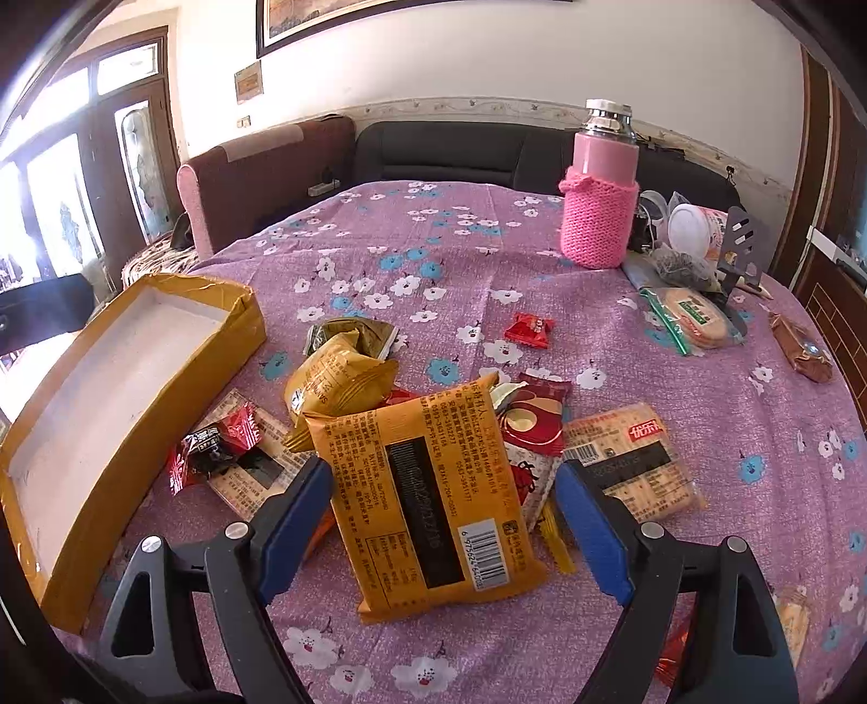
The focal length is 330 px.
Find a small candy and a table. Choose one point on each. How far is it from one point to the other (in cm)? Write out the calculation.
Small candy: pixel (530, 328), depth ≈ 22.7 cm
Table: pixel (705, 390), depth ≈ 19.6 cm
Difference in the image plane ≈ 14.5 cm
Depth difference = 22.7 - 19.6 = 3.1 cm
Straight-line distance = √(difference in the image plane² + depth difference²) = √(14.5² + 3.1²) = 14.8 cm
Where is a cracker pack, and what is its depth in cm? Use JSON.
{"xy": [632, 466], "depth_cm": 14.7}
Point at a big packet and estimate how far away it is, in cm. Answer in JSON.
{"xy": [428, 499], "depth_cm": 11.5}
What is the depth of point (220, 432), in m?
0.147
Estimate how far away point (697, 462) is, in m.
0.159
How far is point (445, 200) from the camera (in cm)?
49.5
